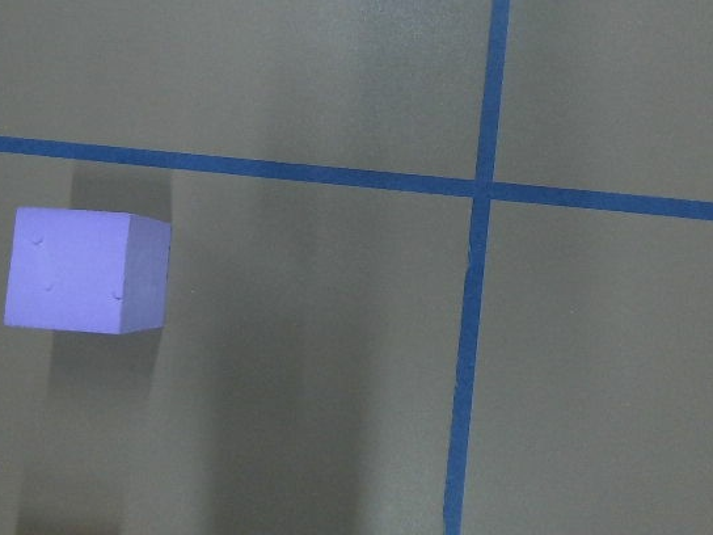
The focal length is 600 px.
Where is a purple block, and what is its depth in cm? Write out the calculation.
Location: (88, 272)
Opposite edges: (11, 265), (166, 277)
Span in the image = √((166 − 11)² + (277 − 265)²) = 155 px
True span ≈ 8.2 cm
Distance = focal length × true span ÷ span in the image = 600 × 8.2 ÷ 155 = 31.7 cm
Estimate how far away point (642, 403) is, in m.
0.328
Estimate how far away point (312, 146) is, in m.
0.362
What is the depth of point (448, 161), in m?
0.352
